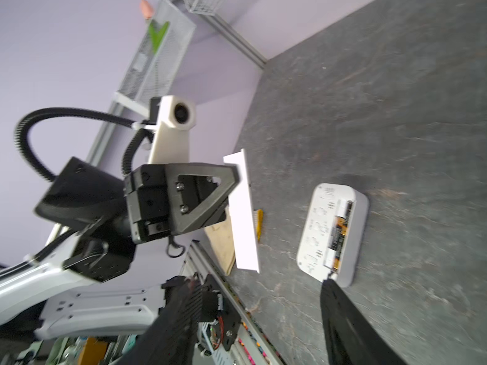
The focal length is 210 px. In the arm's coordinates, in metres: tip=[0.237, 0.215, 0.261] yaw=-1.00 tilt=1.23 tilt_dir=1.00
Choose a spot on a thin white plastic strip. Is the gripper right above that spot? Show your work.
Thin white plastic strip: pixel (239, 197)
Where the gripper would land: (432, 309)
Error right in the picture ~ -0.047 m
Error up in the picture ~ 0.068 m
Picture right, in the arm's axes = (cos(yaw), sin(yaw)) = (cos(-1.00), sin(-1.00)) = (0.540, -0.841)
Picture up, in the arm's axes = (-sin(yaw), cos(yaw)) = (0.841, 0.540)
Move = error right * picture right + error up * picture up = -0.047 * (0.540, -0.841) + 0.068 * (0.841, 0.540) = (0.032, 0.076) m
New position = tip + move = (0.237, 0.215) + (0.032, 0.076) = (0.269, 0.291) m
Distance to move = sqrt(0.032**2 + 0.076**2) = 0.082 m
Lined up (within 0.02 m)? 0.082 >= 0.02, so no
